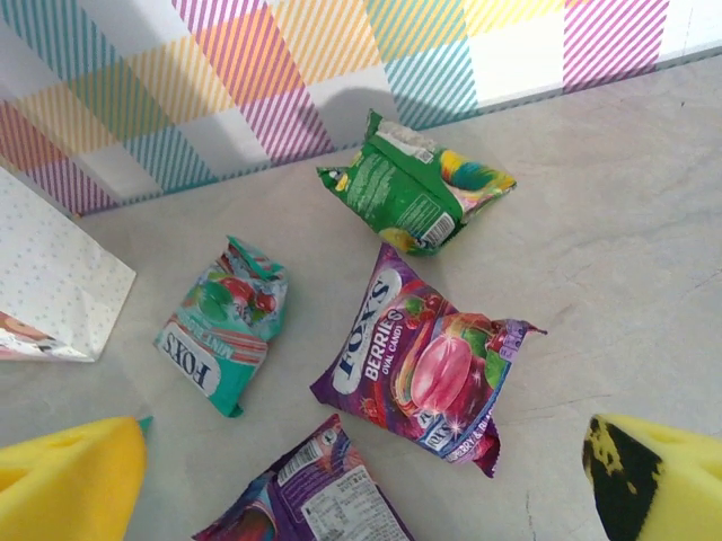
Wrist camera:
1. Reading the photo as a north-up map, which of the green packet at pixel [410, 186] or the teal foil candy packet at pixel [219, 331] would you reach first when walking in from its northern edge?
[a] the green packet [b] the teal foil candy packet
[a]
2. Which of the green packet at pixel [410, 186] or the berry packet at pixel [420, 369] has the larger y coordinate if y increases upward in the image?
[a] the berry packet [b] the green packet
[b]
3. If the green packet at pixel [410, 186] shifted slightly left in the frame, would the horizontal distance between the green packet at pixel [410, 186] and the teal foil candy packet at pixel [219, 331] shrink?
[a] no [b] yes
[b]
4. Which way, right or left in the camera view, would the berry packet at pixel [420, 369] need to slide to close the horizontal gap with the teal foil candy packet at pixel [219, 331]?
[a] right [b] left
[b]
